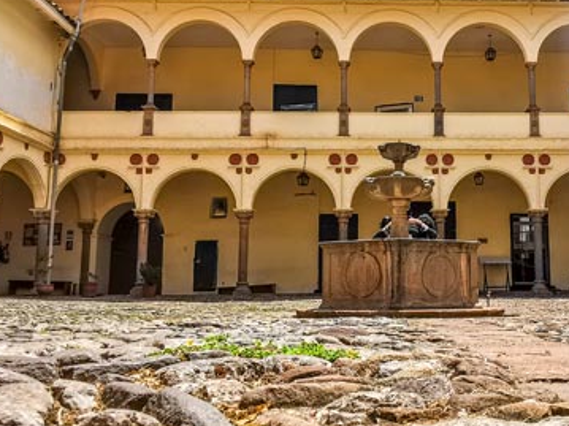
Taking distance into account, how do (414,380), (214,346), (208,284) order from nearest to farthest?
(414,380), (214,346), (208,284)

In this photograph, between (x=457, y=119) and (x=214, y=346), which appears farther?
(x=457, y=119)

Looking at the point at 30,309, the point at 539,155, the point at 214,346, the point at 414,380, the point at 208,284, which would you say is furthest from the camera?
the point at 208,284

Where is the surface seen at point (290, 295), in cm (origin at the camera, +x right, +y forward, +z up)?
(25, 1711, -199)

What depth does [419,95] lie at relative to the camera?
1850 centimetres

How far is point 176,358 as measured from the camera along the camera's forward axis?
11.5ft

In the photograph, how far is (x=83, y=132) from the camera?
17.1 meters

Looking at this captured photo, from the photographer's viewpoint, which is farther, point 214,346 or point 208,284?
point 208,284

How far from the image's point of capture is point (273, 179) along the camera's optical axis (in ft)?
59.8

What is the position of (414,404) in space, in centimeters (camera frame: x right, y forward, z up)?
(44, 227, -63)

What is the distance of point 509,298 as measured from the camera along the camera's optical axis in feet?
44.5

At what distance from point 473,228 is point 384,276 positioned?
996 cm

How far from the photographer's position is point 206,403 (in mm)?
2266

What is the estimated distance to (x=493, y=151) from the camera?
1565 cm

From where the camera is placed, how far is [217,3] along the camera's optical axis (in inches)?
657

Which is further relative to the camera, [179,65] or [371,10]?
[179,65]

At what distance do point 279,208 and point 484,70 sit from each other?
265 inches

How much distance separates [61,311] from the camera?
9467mm

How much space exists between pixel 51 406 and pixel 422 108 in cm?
1679

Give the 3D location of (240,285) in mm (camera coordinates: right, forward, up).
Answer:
(-888, 15980, -1617)

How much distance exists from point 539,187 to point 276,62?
7.84 metres

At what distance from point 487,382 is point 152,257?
55.1ft

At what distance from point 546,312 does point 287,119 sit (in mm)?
9477
